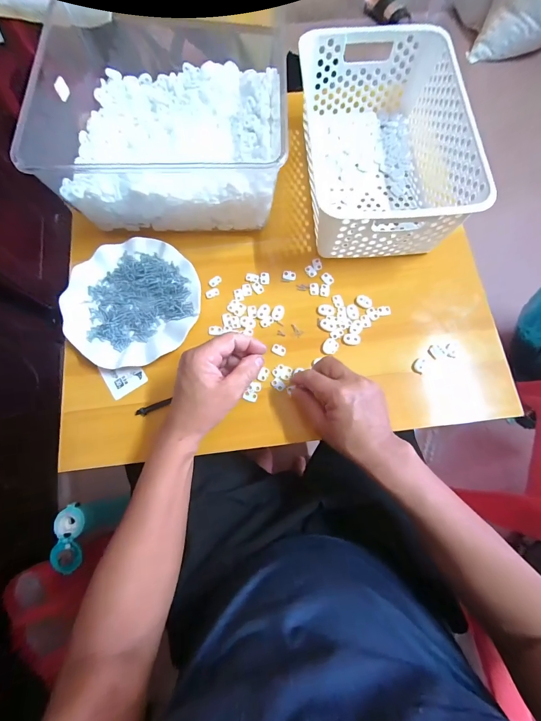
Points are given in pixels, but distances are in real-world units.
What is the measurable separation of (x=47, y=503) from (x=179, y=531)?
63.2cm

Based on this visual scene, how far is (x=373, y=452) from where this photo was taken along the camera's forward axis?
0.33m

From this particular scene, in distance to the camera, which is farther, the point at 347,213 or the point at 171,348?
the point at 347,213

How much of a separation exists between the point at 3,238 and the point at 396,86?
0.85 m

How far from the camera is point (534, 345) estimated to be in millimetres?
777

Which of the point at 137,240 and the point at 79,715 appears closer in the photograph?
the point at 79,715

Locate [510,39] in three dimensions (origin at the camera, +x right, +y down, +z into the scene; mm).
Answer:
(898, -1202, 1187)

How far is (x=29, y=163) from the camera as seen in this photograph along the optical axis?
0.36 meters

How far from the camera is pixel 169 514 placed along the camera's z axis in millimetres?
325

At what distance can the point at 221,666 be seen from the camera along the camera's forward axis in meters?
0.25

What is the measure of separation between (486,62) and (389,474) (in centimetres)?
179.8

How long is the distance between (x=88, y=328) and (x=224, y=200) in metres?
0.25

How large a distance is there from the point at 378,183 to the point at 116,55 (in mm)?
488

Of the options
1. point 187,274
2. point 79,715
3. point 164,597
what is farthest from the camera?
point 187,274

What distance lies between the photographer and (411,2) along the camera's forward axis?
1.40 m

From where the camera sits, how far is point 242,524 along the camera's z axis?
0.43 metres

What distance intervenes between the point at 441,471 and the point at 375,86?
2.874 ft

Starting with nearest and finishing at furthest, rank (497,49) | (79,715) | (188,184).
(79,715)
(188,184)
(497,49)

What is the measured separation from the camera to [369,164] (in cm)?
51.0

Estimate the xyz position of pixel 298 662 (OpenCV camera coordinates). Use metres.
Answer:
(0.021, 0.228, 0.240)

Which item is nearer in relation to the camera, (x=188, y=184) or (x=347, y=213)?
(x=188, y=184)

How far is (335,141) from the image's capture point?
1.701 feet

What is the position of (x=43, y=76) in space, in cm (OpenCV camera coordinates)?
(-27.7, -34.7, 38.8)
